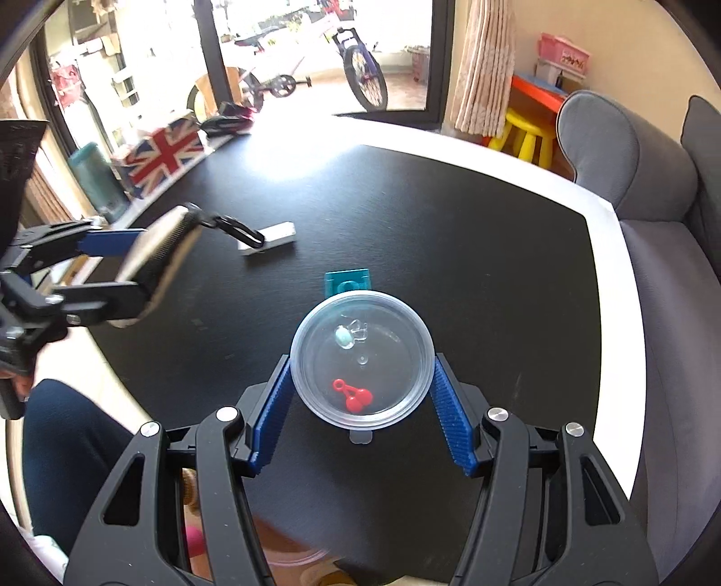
> Range to the teal toy brick at pixel column 347, row 280?
A: 31.5 cm
B: 21.7 cm
B
> I need to know: is pixel column 229, row 348 nearer the camera than the Union Jack box at pixel column 166, row 153 is?
A: Yes
B: No
A
> which of pixel column 447, row 462 and pixel column 542, row 161 does the camera see from farther away
A: pixel column 542, row 161
B: pixel column 447, row 462
A
> Need depth of pixel column 552, row 215 from the camera.
A: 95.8 cm
B: 29.0 cm
C: 52.7 cm
B
